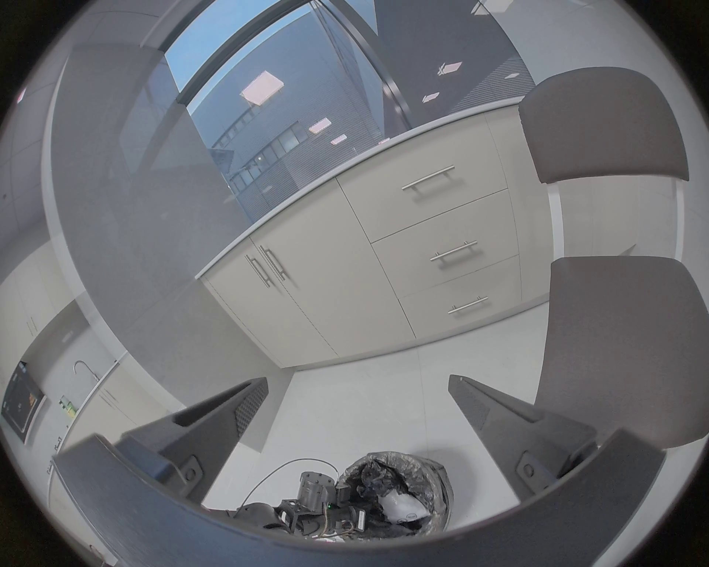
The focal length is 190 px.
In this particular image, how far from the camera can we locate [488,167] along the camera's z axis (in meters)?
0.402

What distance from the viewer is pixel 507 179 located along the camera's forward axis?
1.331 feet

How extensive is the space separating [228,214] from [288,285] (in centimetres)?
77.4

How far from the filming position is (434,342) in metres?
0.824

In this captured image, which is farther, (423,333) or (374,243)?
(423,333)

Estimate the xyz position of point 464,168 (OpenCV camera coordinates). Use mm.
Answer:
(295, -310, 420)

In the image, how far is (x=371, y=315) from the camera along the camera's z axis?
0.722m

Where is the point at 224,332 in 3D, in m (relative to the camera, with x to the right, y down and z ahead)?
(-0.627, 0.231, 0.805)

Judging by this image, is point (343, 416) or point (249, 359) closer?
point (343, 416)

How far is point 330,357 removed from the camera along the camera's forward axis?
0.898 meters

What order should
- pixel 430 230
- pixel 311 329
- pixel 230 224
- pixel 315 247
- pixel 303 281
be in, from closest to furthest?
pixel 430 230
pixel 315 247
pixel 303 281
pixel 311 329
pixel 230 224

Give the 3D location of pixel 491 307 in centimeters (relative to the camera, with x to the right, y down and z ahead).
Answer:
(51.8, 8.6, 62.2)

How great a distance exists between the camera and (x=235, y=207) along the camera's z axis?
110.2cm

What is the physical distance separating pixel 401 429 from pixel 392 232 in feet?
2.194

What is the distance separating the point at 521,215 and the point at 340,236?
569 millimetres

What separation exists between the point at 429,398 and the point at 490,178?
749 millimetres

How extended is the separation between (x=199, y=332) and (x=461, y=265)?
1.066 m

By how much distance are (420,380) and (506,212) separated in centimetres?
67.5

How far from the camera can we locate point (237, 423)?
60mm

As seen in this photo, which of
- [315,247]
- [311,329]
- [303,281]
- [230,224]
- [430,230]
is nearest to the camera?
[430,230]

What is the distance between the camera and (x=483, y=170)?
1.347ft

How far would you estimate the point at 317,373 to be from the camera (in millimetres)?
1021

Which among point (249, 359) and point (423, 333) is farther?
point (249, 359)
